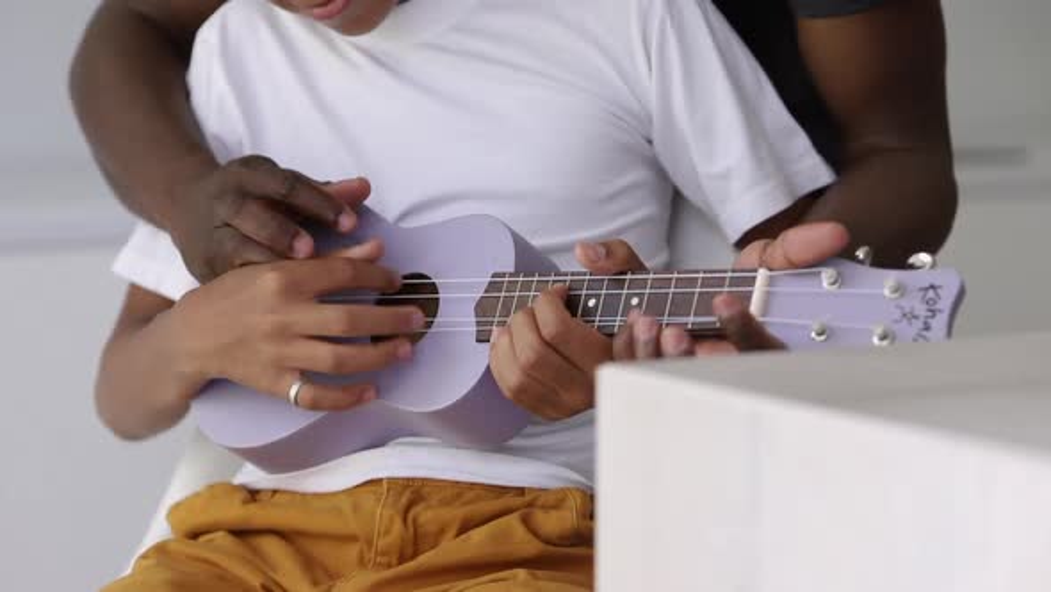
Estimate the distance between the camera and the ukulele headstock. Give it in m.
1.44 m

Estimate the distance between the camera and the ukulele neck. Give it in m.
1.60 m

Estimate the distance between the camera and the ukulele. Give it in m.
1.70 m

Estimate the distance between the camera and the point at (677, 116). Give it in m.
1.84 m

